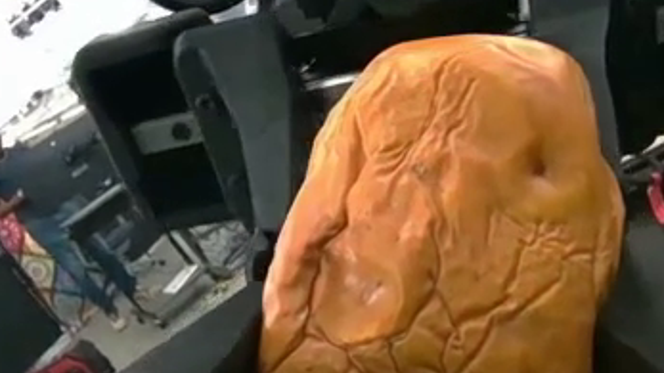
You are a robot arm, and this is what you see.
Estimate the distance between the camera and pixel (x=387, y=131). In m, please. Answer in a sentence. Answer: I'd say 0.093 m.
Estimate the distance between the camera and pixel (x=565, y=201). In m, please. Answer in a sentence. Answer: I'd say 0.087 m.
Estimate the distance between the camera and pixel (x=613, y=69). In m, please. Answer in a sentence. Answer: I'd say 0.149 m.
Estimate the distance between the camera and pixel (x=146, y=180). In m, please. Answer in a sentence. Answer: I'd say 0.189 m.
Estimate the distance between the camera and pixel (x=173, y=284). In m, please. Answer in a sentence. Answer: I'd say 4.137 m.
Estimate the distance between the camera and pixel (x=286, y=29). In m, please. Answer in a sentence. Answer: I'd say 0.164 m.
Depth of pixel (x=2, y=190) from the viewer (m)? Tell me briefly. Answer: 3.951 m, roughly.
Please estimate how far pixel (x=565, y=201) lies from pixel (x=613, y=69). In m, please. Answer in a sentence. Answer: My estimate is 0.077 m.
